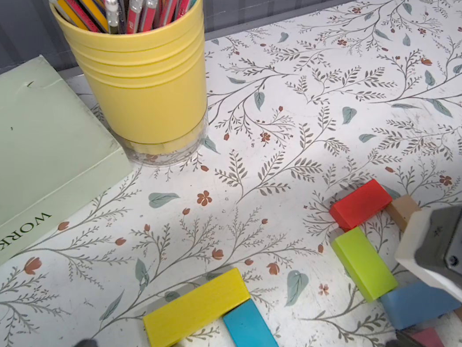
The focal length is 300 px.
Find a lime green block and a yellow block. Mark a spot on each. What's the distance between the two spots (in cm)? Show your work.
Lime green block: pixel (366, 268), depth ≈ 27.5 cm
Yellow block: pixel (193, 310), depth ≈ 25.2 cm
Gap across the image ≈ 16.0 cm
Depth gap = 27.5 - 25.2 = 2.3 cm
Distance = √(gap across the image² + depth gap²) = √(16.0² + 2.3²) = 16.2 cm
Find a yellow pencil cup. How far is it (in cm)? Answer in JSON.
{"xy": [144, 70], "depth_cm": 22.6}
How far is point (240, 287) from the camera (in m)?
0.263
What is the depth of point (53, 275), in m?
0.275
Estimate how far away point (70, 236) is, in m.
0.294
